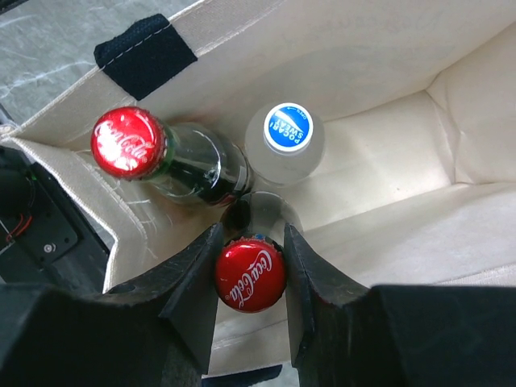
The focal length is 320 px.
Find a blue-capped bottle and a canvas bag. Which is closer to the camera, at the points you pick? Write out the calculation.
Blue-capped bottle: at (284, 135), depth ≈ 18.8 cm
Canvas bag: at (407, 201), depth ≈ 37.7 cm
Comparison: 18.8 < 37.7
Closer to the camera: blue-capped bottle
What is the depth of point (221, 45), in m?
0.165
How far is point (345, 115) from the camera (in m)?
0.382
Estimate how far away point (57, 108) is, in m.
0.142
